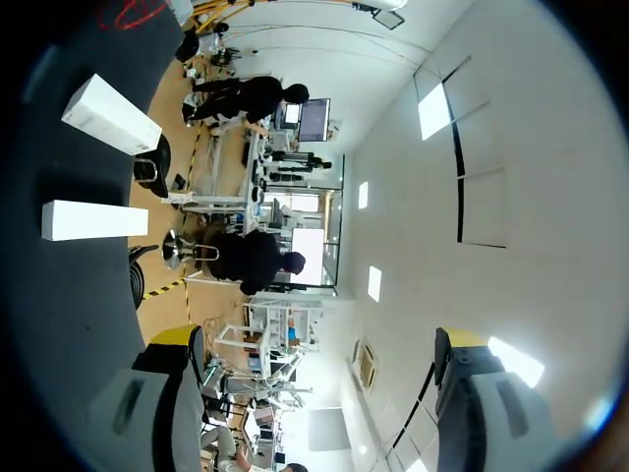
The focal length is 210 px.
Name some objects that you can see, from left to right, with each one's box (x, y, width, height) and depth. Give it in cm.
round metal stool: [162, 229, 57, 40]; 161.1 cm
white desk: [162, 133, 98, 100]; 184.3 cm
white desk: [214, 324, 57, 55]; 261.7 cm
computer monitor: [284, 104, 18, 20]; 220.0 cm
computer monitor: [298, 98, 32, 45]; 215.7 cm

